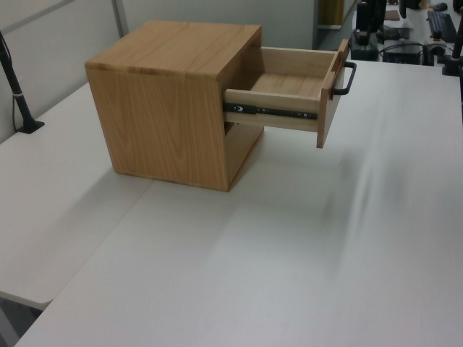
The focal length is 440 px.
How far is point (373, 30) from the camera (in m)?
1.113
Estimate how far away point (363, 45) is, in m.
1.057
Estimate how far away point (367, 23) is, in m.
1.000
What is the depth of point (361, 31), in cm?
103.2
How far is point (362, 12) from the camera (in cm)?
99.3
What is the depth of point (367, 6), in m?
0.981
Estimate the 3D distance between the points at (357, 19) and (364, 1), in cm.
4.3
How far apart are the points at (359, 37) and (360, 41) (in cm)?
1.1
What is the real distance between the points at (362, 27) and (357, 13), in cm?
3.5
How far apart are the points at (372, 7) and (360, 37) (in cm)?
6.9
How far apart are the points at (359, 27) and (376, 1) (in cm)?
7.1
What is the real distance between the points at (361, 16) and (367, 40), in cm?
6.9
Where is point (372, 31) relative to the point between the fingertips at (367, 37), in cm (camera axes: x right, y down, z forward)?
1.9, -2.5, 2.7
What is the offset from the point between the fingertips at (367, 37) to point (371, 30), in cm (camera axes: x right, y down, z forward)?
1.7, -2.6, 2.6
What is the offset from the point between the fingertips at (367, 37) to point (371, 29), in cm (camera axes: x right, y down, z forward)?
1.7, -2.9, 2.4
